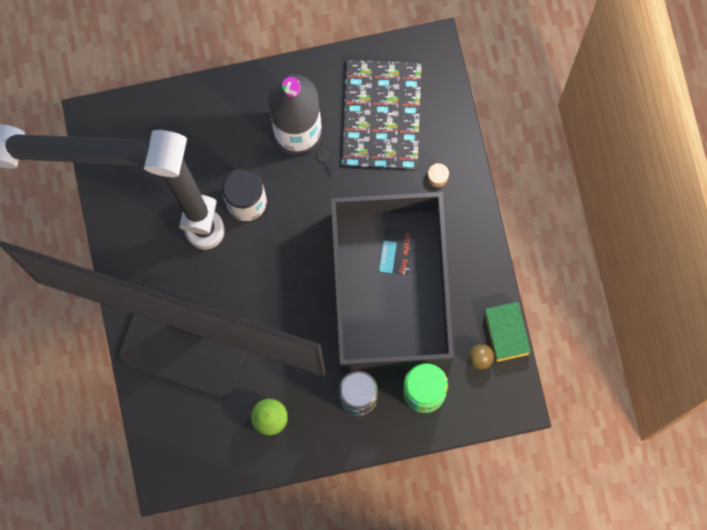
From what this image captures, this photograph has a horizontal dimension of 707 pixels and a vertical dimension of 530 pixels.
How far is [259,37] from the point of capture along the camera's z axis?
4259 mm

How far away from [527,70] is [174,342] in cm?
137.5

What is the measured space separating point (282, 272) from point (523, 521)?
3.525 ft

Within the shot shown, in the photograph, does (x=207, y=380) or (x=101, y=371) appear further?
(x=101, y=371)

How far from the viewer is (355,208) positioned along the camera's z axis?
3241mm

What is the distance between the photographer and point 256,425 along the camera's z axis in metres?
3.182

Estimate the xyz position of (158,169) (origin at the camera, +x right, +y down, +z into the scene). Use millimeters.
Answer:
(-299, -147, 2729)

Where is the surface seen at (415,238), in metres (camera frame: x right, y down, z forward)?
(0.115, -0.048, 3.290)

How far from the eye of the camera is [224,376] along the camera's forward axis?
323.7cm

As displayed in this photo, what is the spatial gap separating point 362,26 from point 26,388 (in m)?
1.165

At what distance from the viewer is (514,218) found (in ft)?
13.676

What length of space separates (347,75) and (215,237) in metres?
0.398

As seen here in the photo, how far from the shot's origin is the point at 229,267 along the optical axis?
328.6 centimetres

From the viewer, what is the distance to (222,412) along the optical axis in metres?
3.235

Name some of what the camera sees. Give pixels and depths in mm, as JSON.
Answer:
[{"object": "can", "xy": [244, 194], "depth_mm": 3199}, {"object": "sponge", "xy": [507, 331], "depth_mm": 3228}]

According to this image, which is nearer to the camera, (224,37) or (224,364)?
(224,364)

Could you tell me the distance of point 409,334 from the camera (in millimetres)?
3256

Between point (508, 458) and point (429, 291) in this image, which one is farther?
point (508, 458)
